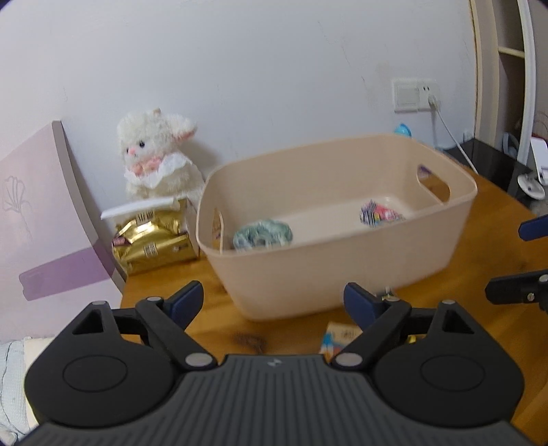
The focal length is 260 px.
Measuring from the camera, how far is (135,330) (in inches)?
3.46

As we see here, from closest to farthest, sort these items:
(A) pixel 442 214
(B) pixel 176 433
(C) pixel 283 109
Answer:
(B) pixel 176 433
(A) pixel 442 214
(C) pixel 283 109

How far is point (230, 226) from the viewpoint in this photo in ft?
1.195

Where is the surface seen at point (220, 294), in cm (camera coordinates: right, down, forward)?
(-7.2, 9.1, 31.9)

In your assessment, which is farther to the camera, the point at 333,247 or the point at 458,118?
the point at 458,118

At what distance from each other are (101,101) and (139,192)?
23.8 centimetres

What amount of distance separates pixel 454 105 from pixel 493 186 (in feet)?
1.219

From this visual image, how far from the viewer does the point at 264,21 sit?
1.317 feet

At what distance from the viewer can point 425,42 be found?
18.63 inches

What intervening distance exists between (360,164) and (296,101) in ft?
0.789

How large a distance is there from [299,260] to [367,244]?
5.8 centimetres

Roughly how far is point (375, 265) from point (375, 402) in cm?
19.3

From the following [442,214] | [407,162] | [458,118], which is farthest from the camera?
[458,118]

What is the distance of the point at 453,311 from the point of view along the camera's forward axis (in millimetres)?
78

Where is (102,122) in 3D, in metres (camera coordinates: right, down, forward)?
(-0.374, -0.220, 0.426)

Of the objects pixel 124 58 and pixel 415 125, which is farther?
pixel 415 125

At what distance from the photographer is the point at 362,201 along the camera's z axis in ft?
1.345

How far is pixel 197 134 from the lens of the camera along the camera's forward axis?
507 mm

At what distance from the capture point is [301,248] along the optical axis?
19.3 centimetres

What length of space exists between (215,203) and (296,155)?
13.4 cm

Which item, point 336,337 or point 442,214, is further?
point 336,337

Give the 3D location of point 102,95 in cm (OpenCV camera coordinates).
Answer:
(-36.4, -27.1, 39.5)

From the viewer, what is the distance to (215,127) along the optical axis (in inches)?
20.00
